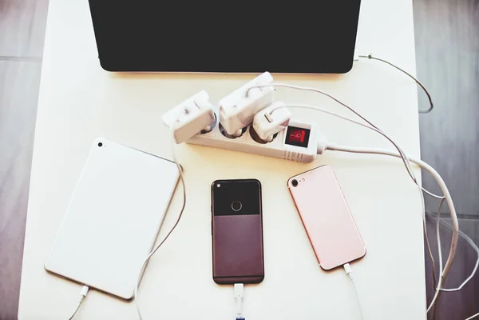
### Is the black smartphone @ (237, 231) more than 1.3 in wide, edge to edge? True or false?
true

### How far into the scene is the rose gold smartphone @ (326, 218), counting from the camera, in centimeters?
about 100.4 cm

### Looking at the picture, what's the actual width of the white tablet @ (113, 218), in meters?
about 0.127 m

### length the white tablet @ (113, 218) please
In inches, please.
about 7.8 in

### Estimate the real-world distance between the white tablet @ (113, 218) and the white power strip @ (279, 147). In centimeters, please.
about 24.6 cm

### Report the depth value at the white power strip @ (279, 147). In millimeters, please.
about 996 mm

